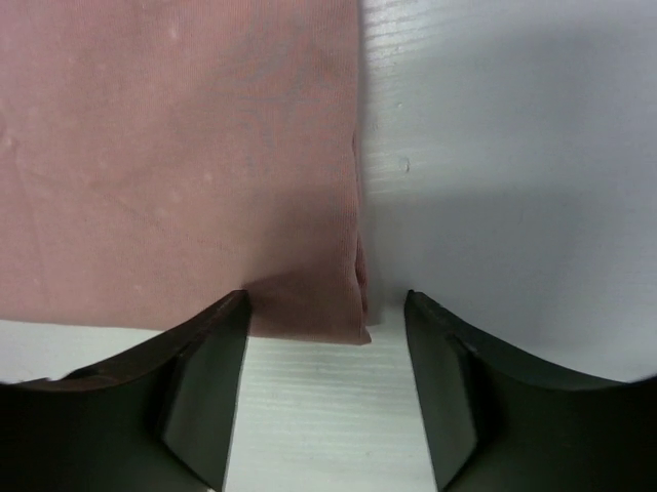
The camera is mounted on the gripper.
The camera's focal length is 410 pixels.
<question>Let me know the depth of pixel (36, 52). Roughly is fine.</question>
<answer>13 cm</answer>
<question>At what distance from the camera does pixel (604, 270) appear? Roughly is fine.</question>
<answer>13 cm</answer>
<question>camera to pixel (87, 264) distance pls
Roughly is fine.</question>
<answer>17 cm</answer>
<question>How far from the camera would you say pixel (116, 252) is? Roughly is fine.</question>
<answer>16 cm</answer>
<question>Pixel (425, 349) — depth? Roughly is fine.</question>
<answer>12 cm</answer>
